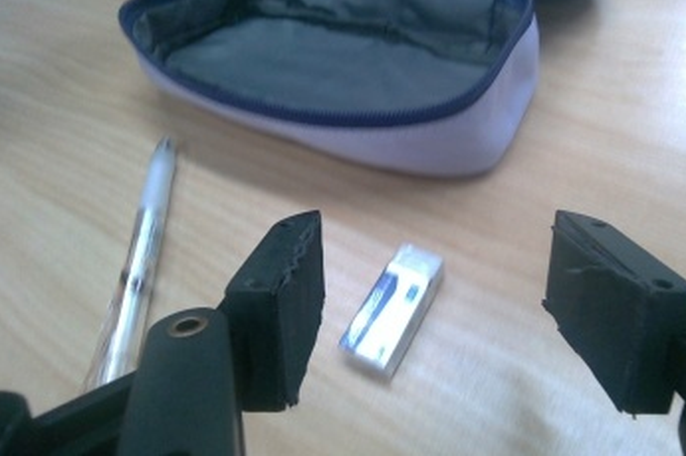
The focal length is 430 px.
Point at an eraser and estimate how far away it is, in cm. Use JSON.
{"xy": [393, 308], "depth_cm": 14.2}
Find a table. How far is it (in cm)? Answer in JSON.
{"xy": [675, 129], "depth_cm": 19.3}
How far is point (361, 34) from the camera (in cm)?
26.3
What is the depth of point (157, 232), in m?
0.18
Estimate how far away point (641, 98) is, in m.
0.21
